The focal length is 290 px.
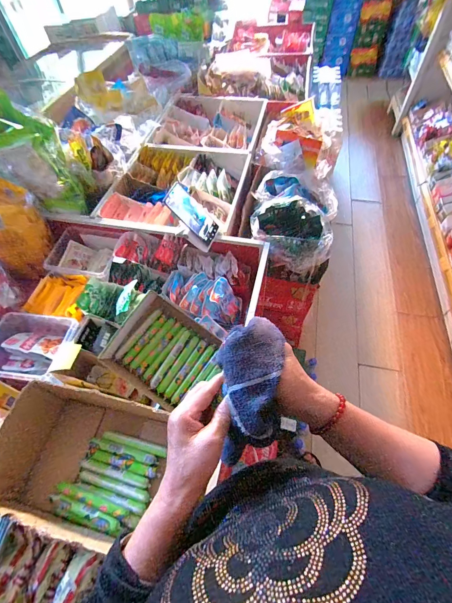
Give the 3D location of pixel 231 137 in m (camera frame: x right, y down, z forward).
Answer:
(0.021, -0.668, 1.182)

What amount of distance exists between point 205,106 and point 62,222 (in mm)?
914

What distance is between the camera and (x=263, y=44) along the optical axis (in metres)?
1.885

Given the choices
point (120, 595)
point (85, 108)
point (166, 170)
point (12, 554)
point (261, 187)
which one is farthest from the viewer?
point (85, 108)

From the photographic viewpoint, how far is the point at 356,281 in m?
1.723

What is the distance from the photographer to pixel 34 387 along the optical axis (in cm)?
58.0

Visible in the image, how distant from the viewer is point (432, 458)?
0.296 m

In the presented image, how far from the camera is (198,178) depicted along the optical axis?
100.7cm

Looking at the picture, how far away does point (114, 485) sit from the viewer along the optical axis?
0.555 m

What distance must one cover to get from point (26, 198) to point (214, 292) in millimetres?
575

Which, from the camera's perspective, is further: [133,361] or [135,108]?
[135,108]

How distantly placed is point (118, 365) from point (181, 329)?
0.519ft

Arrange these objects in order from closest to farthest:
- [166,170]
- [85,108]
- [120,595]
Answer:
[120,595] → [166,170] → [85,108]

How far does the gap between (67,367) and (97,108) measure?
45.90 inches

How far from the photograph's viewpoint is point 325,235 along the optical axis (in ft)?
2.625

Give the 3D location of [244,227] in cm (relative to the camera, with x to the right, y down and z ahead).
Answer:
(5.8, -23.4, 91.7)

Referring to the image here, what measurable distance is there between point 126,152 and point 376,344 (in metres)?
1.421

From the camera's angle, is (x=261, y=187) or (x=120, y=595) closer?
(x=120, y=595)

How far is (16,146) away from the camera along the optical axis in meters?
0.777

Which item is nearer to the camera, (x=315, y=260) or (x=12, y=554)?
(x=12, y=554)

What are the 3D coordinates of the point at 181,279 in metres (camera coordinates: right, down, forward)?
(-0.120, -0.059, 0.781)

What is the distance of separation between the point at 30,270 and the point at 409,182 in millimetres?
2561

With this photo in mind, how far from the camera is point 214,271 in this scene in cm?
80.5
